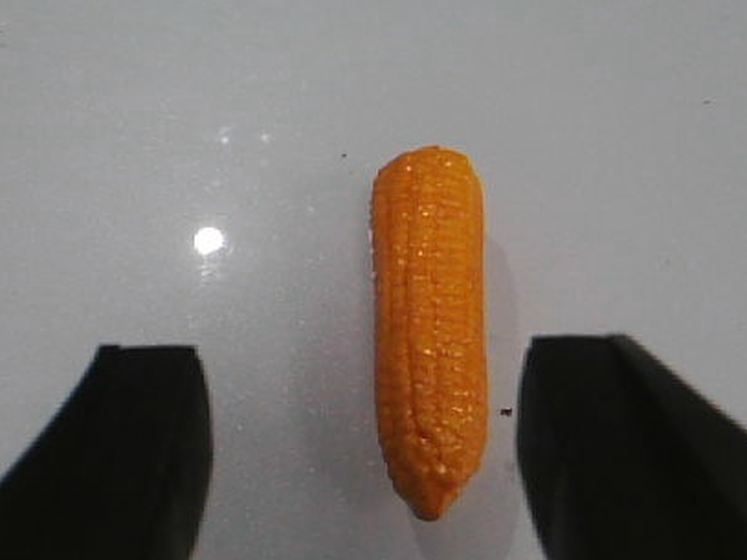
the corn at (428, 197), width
Close to 3.7 centimeters.
